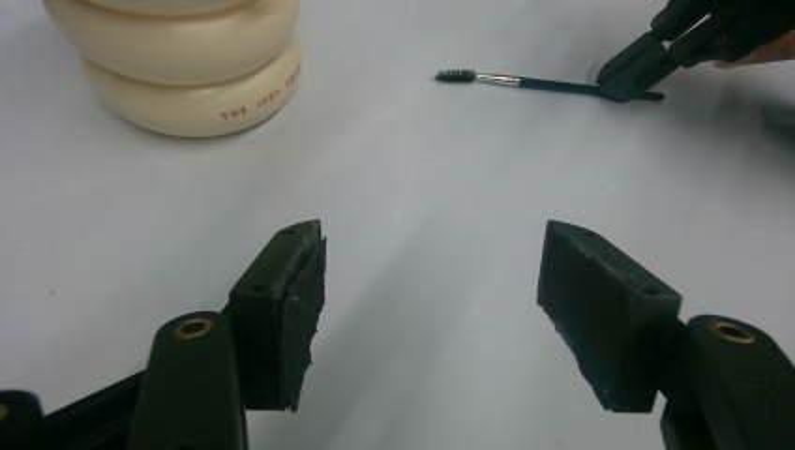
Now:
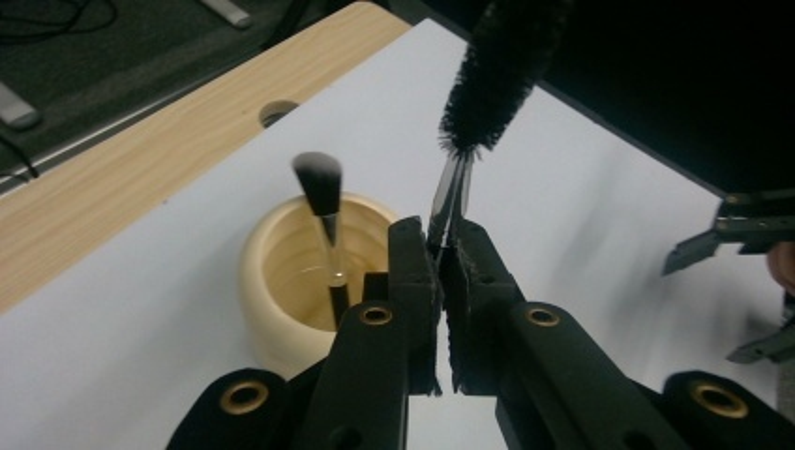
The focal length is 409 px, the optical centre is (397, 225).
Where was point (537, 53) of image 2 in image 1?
moved
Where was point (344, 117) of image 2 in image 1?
out of view
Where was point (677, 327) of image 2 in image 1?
[679, 122]
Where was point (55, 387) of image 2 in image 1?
out of view
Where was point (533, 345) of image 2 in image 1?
on the gripper
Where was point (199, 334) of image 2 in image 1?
[27, 79]
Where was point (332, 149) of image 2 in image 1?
out of view
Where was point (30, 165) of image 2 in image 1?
out of view
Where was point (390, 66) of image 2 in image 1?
out of view
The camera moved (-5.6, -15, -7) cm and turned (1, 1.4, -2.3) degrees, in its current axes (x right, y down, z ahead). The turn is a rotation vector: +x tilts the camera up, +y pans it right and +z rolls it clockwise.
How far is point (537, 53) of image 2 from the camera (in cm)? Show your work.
Match in image 1: it moved, so can't triangulate
Estimated depth ≈ 7.2 cm
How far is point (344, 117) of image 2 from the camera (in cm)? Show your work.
Match in image 1: out of view, so can't triangulate
Estimated depth ≈ 39.9 cm
